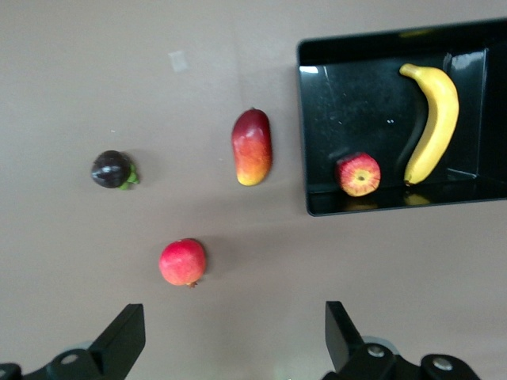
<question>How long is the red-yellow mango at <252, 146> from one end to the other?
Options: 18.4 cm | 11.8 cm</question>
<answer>11.8 cm</answer>
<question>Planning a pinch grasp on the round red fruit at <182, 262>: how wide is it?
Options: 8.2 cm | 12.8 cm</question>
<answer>8.2 cm</answer>
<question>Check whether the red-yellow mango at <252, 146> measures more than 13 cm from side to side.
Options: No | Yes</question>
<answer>No</answer>
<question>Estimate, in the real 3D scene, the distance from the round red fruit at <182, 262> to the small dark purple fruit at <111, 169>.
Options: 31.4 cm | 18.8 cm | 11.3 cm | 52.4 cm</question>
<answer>18.8 cm</answer>
